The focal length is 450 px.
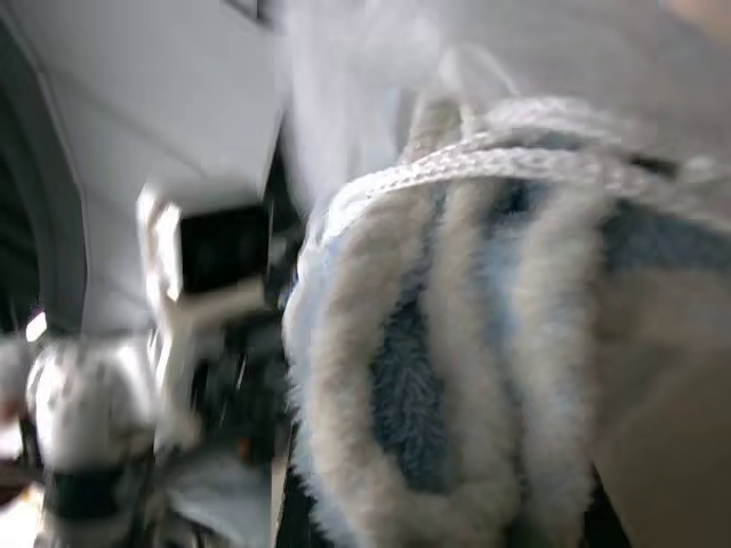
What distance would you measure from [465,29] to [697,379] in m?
0.12

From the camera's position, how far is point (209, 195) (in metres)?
0.16

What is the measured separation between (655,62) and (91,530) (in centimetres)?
33.3

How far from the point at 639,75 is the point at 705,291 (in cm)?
6.7

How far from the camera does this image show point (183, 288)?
17.0 cm

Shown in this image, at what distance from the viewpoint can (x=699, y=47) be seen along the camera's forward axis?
0.13 meters

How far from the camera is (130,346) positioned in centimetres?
23.4

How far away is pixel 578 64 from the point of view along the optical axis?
11.9cm

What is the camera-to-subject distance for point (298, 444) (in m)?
0.06

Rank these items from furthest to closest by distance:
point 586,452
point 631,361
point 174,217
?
point 174,217 → point 631,361 → point 586,452

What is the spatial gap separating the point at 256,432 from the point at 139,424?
0.392 ft

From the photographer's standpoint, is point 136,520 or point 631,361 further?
point 136,520

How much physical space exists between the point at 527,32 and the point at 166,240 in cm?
13.6

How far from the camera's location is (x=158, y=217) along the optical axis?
6.55 inches

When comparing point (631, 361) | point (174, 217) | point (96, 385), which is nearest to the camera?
point (631, 361)

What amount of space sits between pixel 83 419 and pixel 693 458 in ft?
0.86

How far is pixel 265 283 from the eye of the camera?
180 mm

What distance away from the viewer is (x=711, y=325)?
0.09m

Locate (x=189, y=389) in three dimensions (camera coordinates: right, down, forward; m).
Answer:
(-0.069, 0.046, 0.180)

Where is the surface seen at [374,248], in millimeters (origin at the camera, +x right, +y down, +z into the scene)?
(2, -4, 62)

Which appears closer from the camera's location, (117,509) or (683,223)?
(683,223)

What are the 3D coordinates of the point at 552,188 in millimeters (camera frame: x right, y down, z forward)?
(28, -12, 65)

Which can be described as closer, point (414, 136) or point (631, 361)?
point (414, 136)
